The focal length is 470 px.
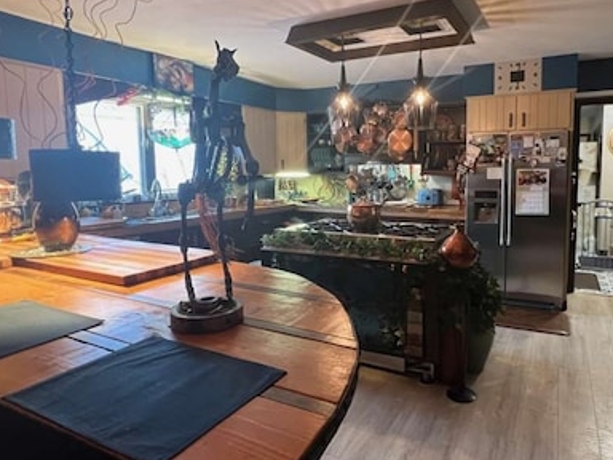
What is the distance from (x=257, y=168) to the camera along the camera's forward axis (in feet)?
4.13

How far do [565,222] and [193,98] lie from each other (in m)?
3.72

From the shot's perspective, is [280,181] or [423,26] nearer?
[423,26]

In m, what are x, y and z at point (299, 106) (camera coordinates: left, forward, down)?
(0.06, 5.75, -1.49)

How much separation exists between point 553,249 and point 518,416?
7.07 ft

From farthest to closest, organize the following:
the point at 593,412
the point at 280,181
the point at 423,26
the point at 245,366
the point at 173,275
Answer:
the point at 280,181, the point at 423,26, the point at 593,412, the point at 173,275, the point at 245,366

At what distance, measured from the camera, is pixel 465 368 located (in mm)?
2623

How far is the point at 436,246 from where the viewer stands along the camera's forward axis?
8.75 ft

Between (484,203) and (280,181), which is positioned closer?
(484,203)

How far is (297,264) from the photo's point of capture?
10.2ft

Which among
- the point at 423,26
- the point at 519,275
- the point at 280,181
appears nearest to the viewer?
the point at 423,26

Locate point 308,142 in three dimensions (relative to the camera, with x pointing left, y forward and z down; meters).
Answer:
(-0.05, 5.76, -1.05)

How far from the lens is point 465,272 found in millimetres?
2551

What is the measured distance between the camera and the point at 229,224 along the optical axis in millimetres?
1422

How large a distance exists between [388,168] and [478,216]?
1420 mm

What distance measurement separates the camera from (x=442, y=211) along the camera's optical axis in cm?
455

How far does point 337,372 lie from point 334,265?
206cm

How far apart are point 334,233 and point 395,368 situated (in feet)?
3.00

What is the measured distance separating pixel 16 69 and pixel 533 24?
3.21 meters

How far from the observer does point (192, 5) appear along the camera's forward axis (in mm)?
2856

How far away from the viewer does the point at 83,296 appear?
4.69 feet

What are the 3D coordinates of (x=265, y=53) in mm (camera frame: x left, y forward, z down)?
(318, 3991, -1460)

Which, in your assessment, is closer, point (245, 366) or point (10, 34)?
point (10, 34)
